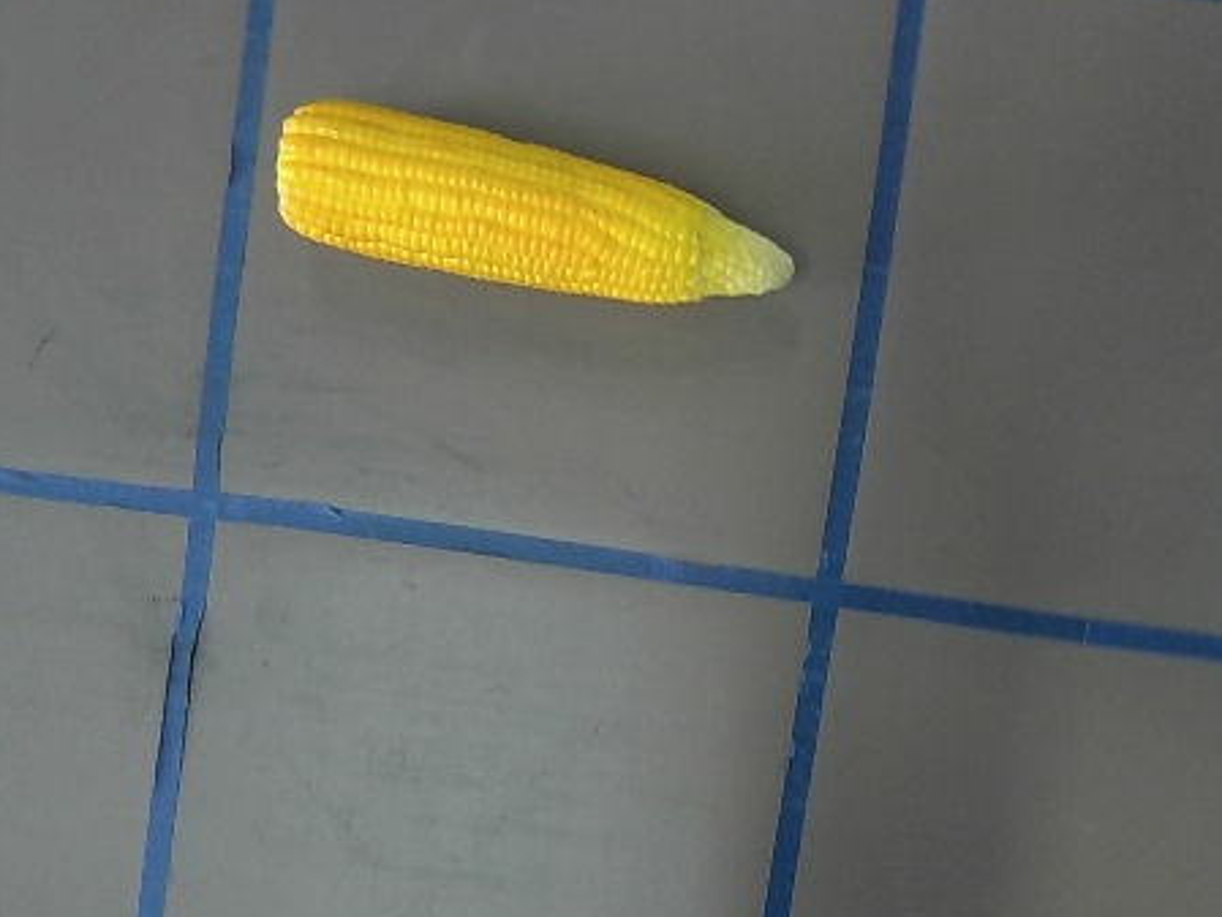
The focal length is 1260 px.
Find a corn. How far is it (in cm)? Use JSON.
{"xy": [409, 189], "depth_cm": 43.1}
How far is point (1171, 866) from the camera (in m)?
0.477
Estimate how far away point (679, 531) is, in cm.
47.9
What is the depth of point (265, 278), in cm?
48.0
